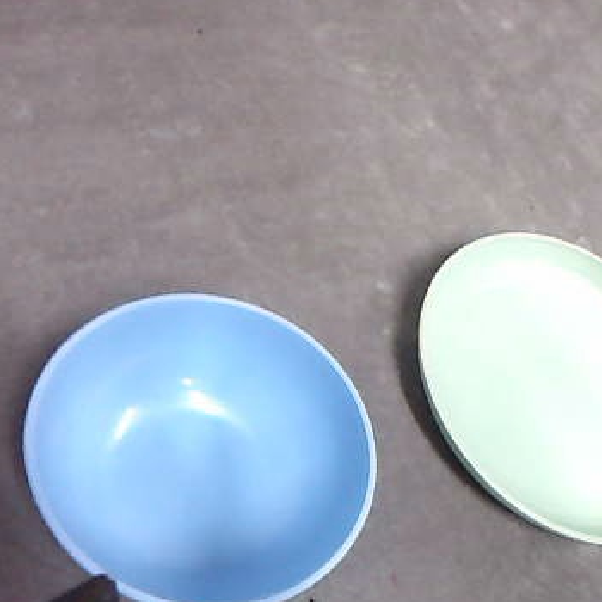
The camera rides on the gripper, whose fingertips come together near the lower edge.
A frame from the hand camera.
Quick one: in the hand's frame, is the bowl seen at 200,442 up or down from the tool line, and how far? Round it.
7 cm down.
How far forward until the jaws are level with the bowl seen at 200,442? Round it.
About 22 cm.
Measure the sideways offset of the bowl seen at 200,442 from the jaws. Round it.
10 cm to the left.
